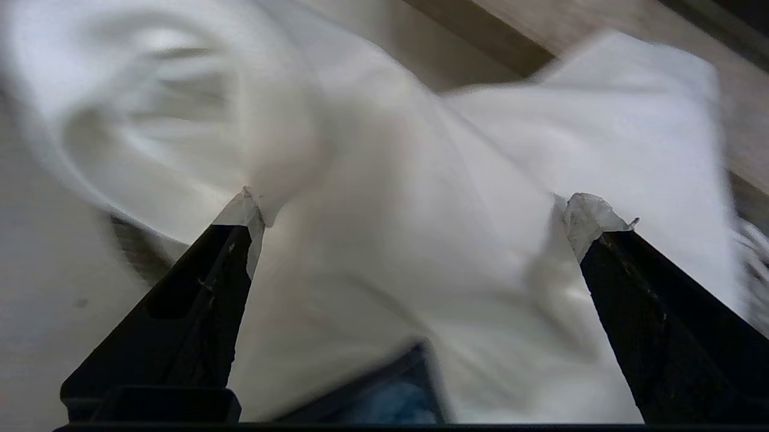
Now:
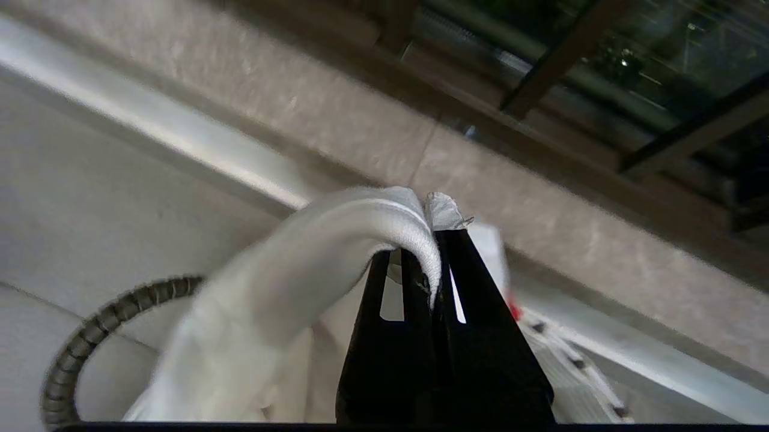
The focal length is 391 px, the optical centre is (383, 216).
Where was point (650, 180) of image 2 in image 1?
out of view
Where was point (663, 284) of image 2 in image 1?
out of view
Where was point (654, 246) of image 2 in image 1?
out of view
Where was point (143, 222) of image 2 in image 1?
hidden
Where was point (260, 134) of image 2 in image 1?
out of view
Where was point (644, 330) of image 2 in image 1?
out of view
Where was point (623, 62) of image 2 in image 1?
out of view
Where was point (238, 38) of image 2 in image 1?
out of view
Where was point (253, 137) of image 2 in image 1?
out of view
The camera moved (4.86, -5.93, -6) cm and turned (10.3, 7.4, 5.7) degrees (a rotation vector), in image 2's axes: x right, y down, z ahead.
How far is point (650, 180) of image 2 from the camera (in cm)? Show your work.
Match in image 1: out of view, so can't triangulate
Estimated depth ≈ 37.2 cm
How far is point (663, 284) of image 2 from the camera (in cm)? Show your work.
Match in image 1: out of view, so can't triangulate
Estimated depth ≈ 40.1 cm
